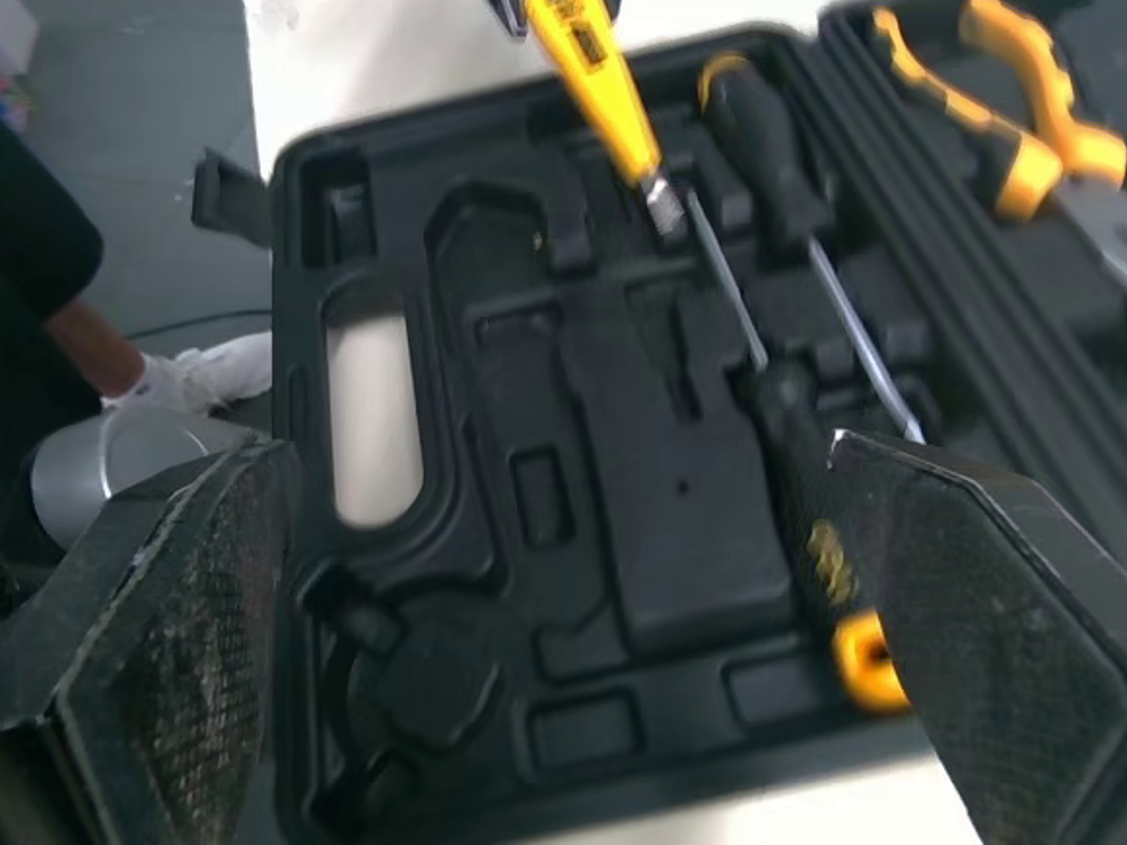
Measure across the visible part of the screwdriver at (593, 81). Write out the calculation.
Real size ≈ 1.7 cm
Endpoints: (570, 93), (626, 65)
Apparent size = √((626 − 570)² + (93 − 65)²) = 63 px
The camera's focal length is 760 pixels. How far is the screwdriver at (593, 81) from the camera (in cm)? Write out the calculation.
Distance from the camera = focal length × real size ÷ apparent size = 760 × 1.7 ÷ 63 = 20.5 cm
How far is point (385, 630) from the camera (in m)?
0.191
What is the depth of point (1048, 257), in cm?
20.8
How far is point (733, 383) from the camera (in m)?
0.205
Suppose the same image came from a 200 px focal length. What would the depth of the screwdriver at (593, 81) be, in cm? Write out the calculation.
Distance from the camera = focal length × real size ÷ apparent size = 200 × 1.7 ÷ 63 = 5.4 cm
